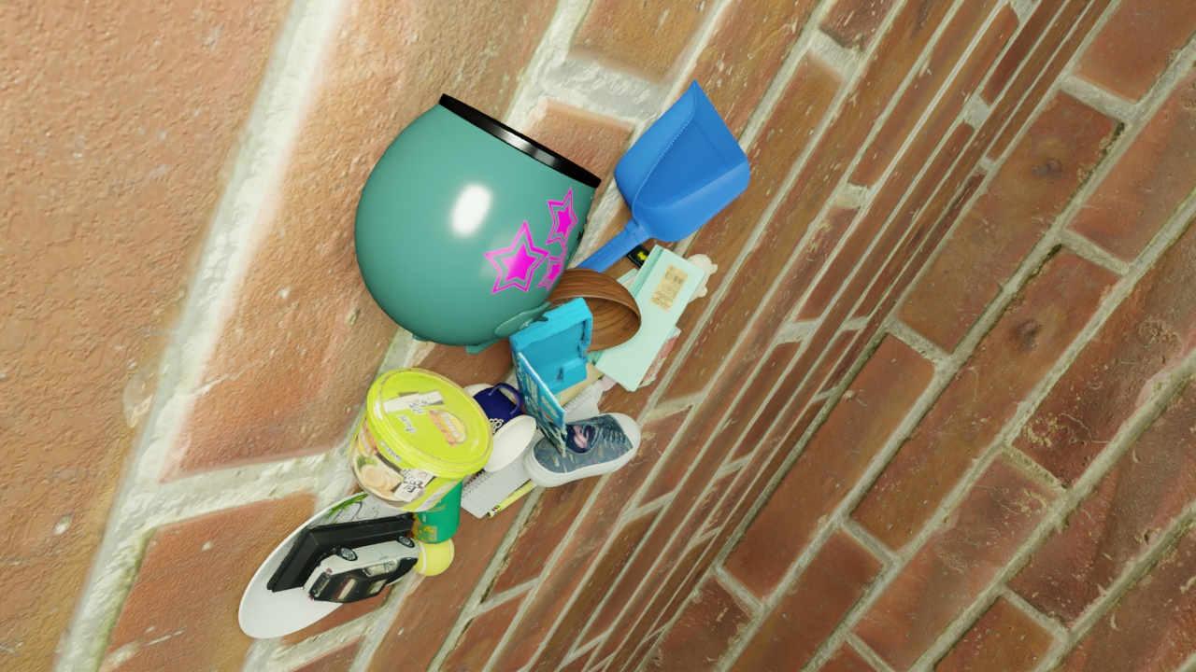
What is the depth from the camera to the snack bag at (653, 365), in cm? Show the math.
Opposite edges: (680, 332), (626, 390)
Physical size across the line of sight ~ 13.1 cm
Apparent size = sqrt((680 - 626)**2 + (390 - 332)**2) = 79 px
Focal length ~ 860 px
Distance = focal length * physical size / apparent size = 860 * 13.1 / 79 = 142.6 cm
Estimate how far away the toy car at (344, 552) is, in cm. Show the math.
Opposite edges: (269, 580), (418, 559)
Physical size across the line of sight ~ 17.6 cm
Apparent size = sqrt((418 - 269)**2 + (580 - 559)**2) = 150 px
Distance = focal length * physical size / apparent size = 860 * 17.6 / 150 = 100.9 cm
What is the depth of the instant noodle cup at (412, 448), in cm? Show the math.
Opposite edges: (351, 442), (493, 441)
Physical size across the line of sight ~ 15.3 cm
Apparent size = sqrt((493 - 351)**2 + (442 - 441)**2) = 142 px
Distance = focal length * physical size / apparent size = 860 * 15.3 / 142 = 92.7 cm
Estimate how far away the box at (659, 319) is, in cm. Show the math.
Opposite edges: (676, 255), (607, 376)
Physical size across the line of sight ~ 18.8 cm
Apparent size = sqrt((676 - 607)**2 + (376 - 255)**2) = 139 px
Distance = focal length * physical size / apparent size = 860 * 18.8 / 139 = 116.3 cm
